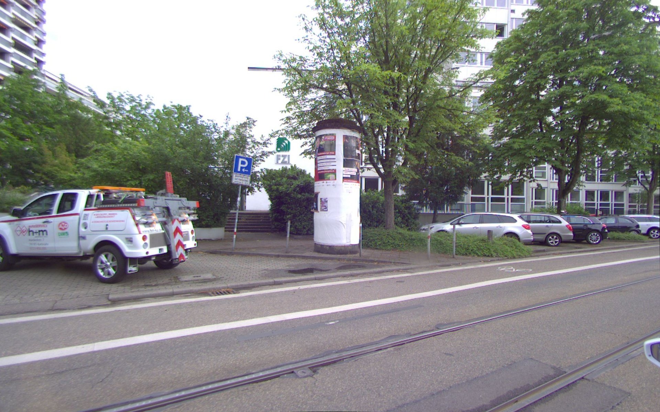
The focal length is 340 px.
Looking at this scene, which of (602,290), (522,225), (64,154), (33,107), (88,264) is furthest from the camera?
(33,107)

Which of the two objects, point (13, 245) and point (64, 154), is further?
point (64, 154)

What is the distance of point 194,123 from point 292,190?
554 cm

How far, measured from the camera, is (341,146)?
10.8 m

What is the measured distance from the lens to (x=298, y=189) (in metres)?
16.5

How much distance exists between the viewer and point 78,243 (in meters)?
6.88

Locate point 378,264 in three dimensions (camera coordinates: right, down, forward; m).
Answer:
(1.25, 1.46, 9.19)

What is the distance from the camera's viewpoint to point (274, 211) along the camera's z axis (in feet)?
55.6

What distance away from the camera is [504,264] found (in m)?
9.41

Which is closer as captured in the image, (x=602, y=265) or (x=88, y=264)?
(x=88, y=264)

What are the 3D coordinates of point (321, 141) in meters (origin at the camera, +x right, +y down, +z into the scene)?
(-0.33, -2.06, 10.84)

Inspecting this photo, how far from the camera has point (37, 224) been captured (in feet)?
23.4

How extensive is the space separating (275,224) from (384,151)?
6855 millimetres

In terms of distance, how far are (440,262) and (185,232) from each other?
22.9 ft

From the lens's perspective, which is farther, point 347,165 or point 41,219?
point 347,165

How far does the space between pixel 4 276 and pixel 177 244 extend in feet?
11.0

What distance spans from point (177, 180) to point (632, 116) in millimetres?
21026

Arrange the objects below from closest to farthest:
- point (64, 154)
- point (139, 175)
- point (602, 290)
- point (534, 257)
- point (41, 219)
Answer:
point (602, 290) < point (41, 219) < point (534, 257) < point (139, 175) < point (64, 154)

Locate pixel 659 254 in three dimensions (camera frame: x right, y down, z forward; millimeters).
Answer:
(11368, 1559, 11775)

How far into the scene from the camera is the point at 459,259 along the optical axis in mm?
10499

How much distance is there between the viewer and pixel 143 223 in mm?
6879

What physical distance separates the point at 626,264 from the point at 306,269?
38.0 ft

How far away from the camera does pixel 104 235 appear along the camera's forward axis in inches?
262
